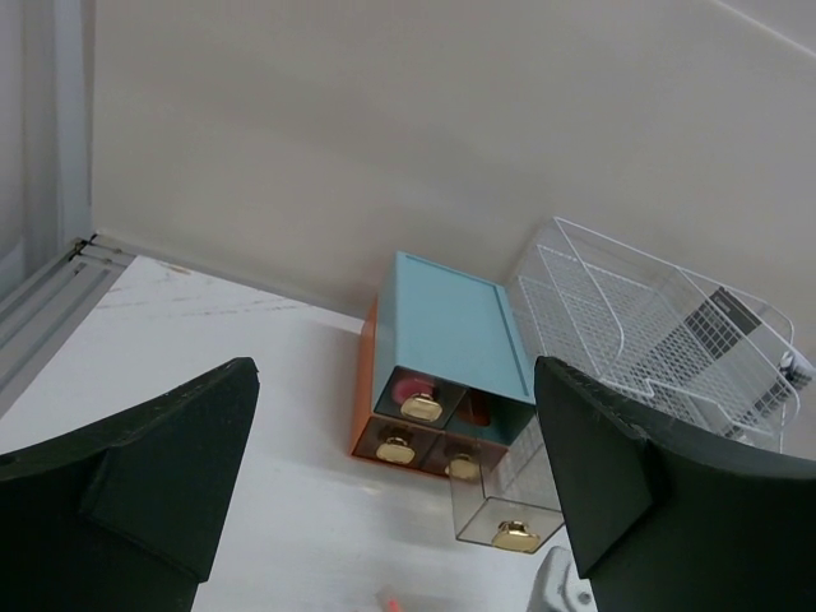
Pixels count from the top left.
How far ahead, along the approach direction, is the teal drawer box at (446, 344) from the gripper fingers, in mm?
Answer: 228 mm
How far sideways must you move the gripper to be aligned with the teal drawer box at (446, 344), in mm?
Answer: 44 mm to the right
